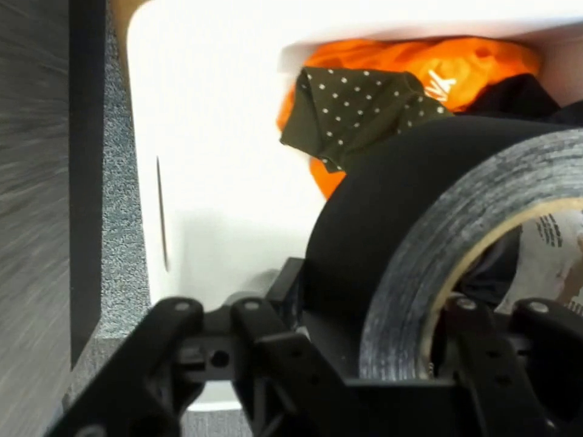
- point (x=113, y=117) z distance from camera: 40.2 inches
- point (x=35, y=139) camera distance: 25.1 inches
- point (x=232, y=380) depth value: 4.7 inches
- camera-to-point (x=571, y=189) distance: 4.9 inches
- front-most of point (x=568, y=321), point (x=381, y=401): Point (x=381, y=401)
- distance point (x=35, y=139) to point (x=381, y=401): 27.4 inches
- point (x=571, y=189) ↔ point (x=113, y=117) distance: 41.3 inches
